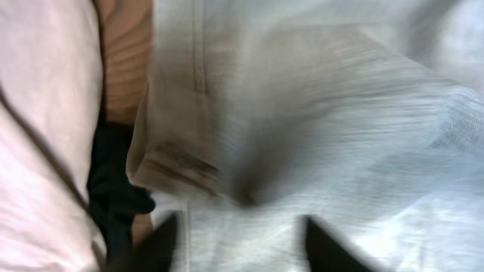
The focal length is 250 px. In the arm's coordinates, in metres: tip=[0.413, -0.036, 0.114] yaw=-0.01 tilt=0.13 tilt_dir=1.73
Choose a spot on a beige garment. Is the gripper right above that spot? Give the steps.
Beige garment: at (51, 67)
Going straight down, the gripper lands at: (244, 135)
Gap right in the picture: about -0.133 m
Gap up in the picture: about 0.053 m
Picture right, in the arm's axes = (cos(yaw), sin(yaw)) = (cos(-0.01), sin(-0.01)) = (1.000, -0.010)
Picture up, in the arm's axes = (-sin(yaw), cos(yaw)) = (0.010, 1.000)
Move = gap right * picture right + gap up * picture up = -0.133 * (1.000, -0.010) + 0.053 * (0.010, 1.000) = (-0.132, 0.054) m
Goal = tip + move = (0.413, -0.036) + (-0.132, 0.054) = (0.281, 0.018) m
Length of the move = sqrt((-0.132)^2 + 0.054^2) = 0.143 m
Lined up (within 0.02 m)? 0.143 >= 0.02, so no
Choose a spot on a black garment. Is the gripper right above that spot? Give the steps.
Black garment: at (119, 200)
Going straight down, the gripper lands at: (244, 135)
Gap right in the picture: about -0.105 m
Gap up in the picture: about -0.057 m
Picture right, in the arm's axes = (cos(yaw), sin(yaw)) = (cos(-0.01), sin(-0.01)) = (1.000, -0.010)
Picture up, in the arm's axes = (-sin(yaw), cos(yaw)) = (0.010, 1.000)
Move = gap right * picture right + gap up * picture up = -0.105 * (1.000, -0.010) + (-0.057) * (0.010, 1.000) = (-0.106, -0.056) m
Goal = tip + move = (0.413, -0.036) + (-0.106, -0.056) = (0.307, -0.092) m
Length of the move = sqrt((-0.106)^2 + (-0.056)^2) = 0.120 m
Lined up (within 0.02 m)? 0.120 >= 0.02, so no
